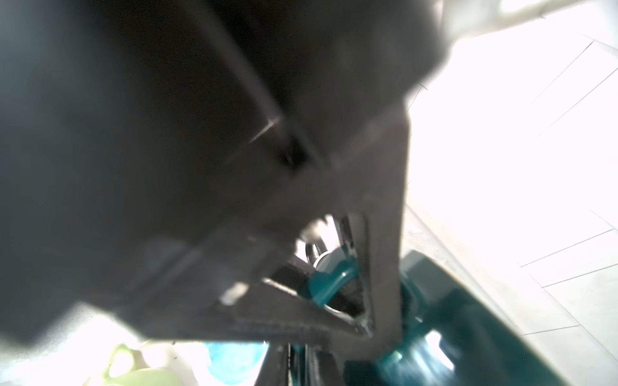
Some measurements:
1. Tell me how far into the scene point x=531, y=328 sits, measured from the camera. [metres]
0.389m.
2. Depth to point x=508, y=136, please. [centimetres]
34.2cm.
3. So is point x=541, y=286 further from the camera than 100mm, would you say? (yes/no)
Yes.
